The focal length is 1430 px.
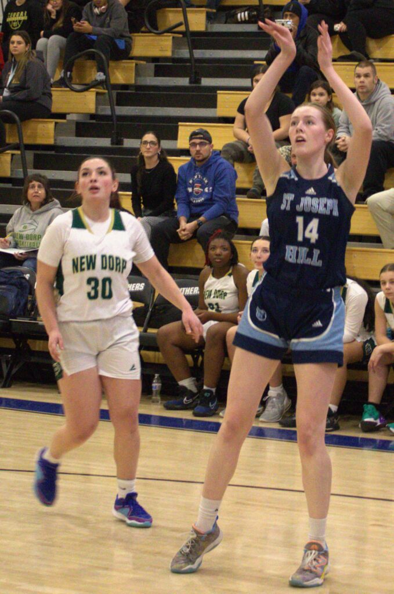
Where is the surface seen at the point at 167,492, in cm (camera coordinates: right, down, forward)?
(-15, 97, 707)

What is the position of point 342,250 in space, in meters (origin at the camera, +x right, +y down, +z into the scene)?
(0.51, -0.17, 5.05)

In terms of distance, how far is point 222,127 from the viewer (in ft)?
46.0

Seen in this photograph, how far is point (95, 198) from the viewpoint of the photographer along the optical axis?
233 inches

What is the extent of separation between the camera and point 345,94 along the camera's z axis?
5.05 m

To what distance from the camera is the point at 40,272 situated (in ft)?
19.4

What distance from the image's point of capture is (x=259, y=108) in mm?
5045

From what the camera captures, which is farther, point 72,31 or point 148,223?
point 72,31

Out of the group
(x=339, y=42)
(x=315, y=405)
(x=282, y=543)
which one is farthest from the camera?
(x=339, y=42)

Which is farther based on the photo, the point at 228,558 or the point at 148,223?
the point at 148,223

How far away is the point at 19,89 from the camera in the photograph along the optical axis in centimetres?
1511

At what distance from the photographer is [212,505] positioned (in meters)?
5.27

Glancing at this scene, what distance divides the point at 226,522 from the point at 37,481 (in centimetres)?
88

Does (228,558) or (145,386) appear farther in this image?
(145,386)

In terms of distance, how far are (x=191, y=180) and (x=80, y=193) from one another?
627 cm

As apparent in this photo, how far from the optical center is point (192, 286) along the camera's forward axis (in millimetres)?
11624

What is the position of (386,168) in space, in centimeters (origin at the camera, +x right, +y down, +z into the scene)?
(160, -109, 1204)

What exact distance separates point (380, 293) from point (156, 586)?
5493 mm

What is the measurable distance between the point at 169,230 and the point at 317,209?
23.5ft

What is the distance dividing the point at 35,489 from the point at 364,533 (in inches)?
58.8

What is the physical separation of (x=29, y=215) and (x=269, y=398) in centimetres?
327

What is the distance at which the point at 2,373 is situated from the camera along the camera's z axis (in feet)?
41.0

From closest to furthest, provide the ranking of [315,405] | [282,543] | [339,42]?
[315,405] < [282,543] < [339,42]
